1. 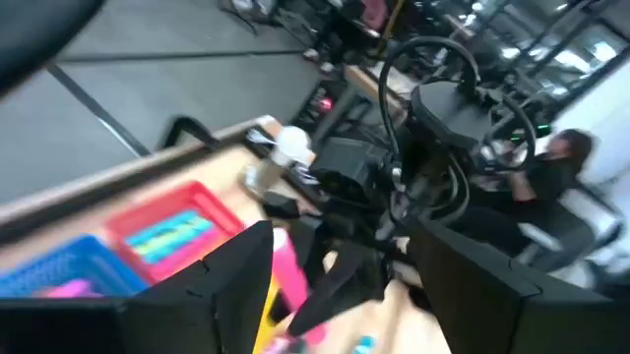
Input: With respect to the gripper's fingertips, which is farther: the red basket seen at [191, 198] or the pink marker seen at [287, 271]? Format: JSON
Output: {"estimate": "red basket"}
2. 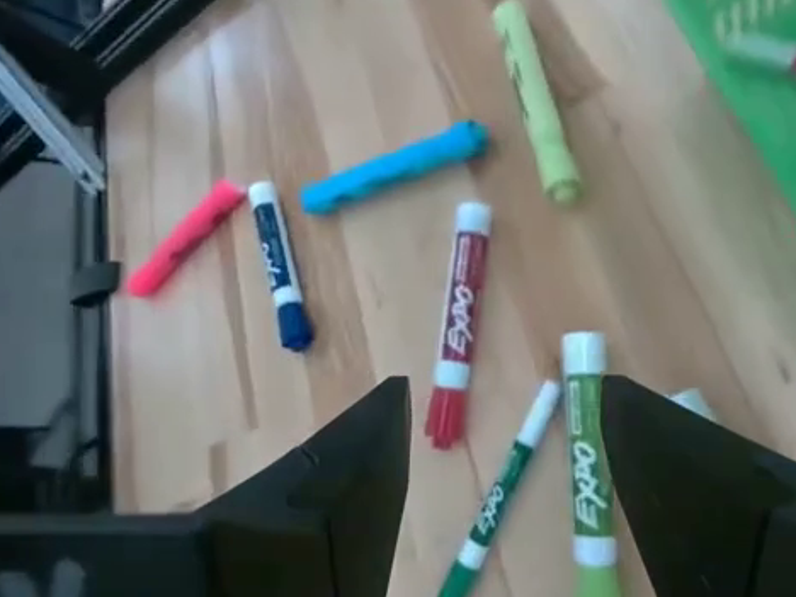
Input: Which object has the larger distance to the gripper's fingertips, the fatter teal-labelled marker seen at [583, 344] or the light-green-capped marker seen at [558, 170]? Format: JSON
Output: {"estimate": "light-green-capped marker"}
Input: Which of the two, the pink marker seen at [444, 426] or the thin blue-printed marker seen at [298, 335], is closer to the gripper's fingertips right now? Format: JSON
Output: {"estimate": "pink marker"}
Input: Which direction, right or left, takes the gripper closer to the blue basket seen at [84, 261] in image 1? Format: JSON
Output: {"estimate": "left"}
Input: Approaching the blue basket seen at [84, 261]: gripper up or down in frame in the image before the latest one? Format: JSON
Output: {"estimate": "down"}
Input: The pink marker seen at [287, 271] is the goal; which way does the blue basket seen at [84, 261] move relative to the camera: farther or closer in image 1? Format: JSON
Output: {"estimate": "closer"}
